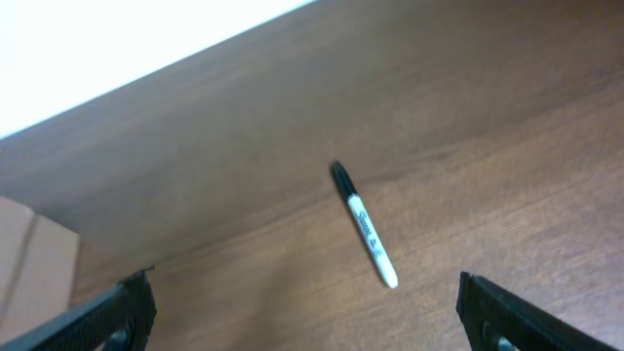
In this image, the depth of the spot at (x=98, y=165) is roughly 18 inches.
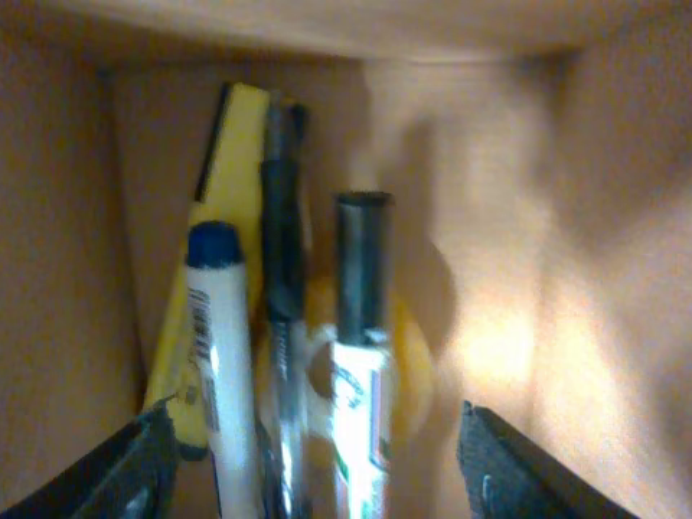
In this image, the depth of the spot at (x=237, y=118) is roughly 5 inches.
